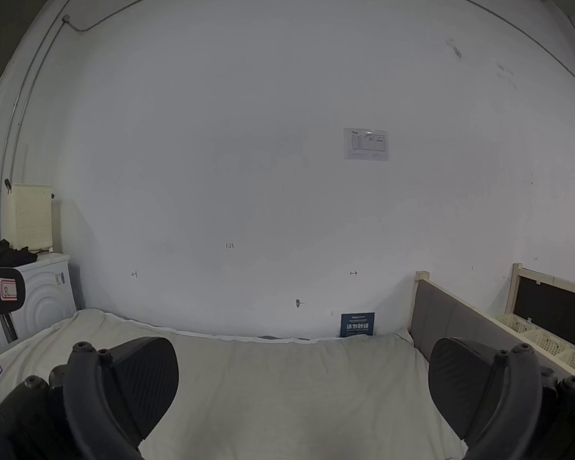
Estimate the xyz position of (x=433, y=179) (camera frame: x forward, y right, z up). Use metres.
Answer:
(1.011, 0.765, 0.268)

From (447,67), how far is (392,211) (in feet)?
3.462

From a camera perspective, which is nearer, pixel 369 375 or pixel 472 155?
pixel 369 375

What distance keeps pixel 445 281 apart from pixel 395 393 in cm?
75.0

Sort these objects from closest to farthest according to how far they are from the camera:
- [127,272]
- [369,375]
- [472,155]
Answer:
[369,375]
[472,155]
[127,272]

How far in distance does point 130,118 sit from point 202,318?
50.46 inches

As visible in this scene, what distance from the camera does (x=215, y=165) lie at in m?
1.076

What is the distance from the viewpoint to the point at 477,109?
3.105 feet

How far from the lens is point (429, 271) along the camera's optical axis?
104.2 centimetres

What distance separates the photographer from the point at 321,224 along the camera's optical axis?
1.064 meters

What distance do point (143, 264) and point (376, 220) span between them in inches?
50.95

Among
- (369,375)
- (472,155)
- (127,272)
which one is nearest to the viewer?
(369,375)

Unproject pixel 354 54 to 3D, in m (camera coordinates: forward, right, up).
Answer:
(0.980, 0.359, 0.983)

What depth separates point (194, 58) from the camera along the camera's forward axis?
103.5 centimetres

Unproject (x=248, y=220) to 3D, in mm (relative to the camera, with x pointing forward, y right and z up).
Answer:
(1084, -188, 46)

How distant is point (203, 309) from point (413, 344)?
108.7 centimetres

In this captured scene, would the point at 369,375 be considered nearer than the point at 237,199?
Yes

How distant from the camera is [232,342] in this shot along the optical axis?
97.9 centimetres

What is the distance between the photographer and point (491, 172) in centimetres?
97.4

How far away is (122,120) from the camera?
1.095 meters

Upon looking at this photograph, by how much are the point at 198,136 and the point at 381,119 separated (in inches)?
37.57

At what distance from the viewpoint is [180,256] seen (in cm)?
112.0
